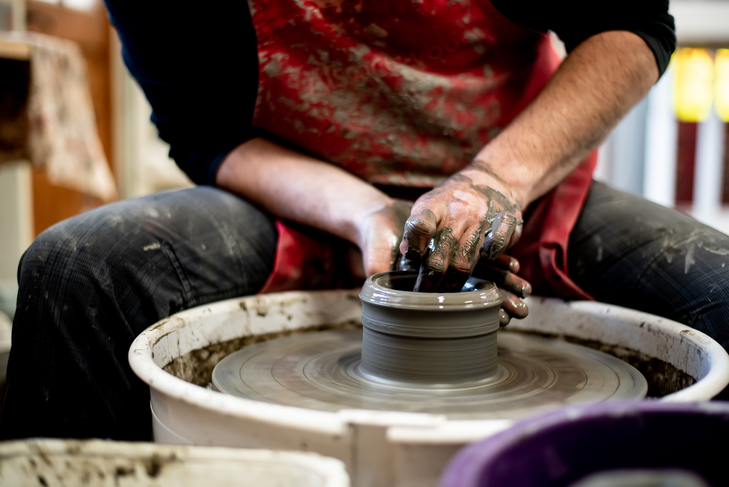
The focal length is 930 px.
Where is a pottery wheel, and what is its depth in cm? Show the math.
Position in the image: (487, 397)
Edges: (213, 374), (647, 386)
Apparent span = sqrt((647 - 213)^2 + (386 - 374)^2) = 434 px
Physical span: about 31.7 cm
Depth = focal length * physical span / apparent span = 930 * 31.7 / 434 = 67.9 cm
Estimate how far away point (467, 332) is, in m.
0.649
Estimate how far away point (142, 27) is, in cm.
86.2
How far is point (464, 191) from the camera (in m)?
0.715
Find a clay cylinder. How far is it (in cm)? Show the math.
Position in the image: (428, 330)
Edges: (362, 324), (495, 337)
Apparent span = sqrt((495 - 362)^2 + (337 - 324)^2) = 134 px
Physical span: about 9.4 cm
Depth = focal length * physical span / apparent span = 930 * 9.4 / 134 = 65.2 cm
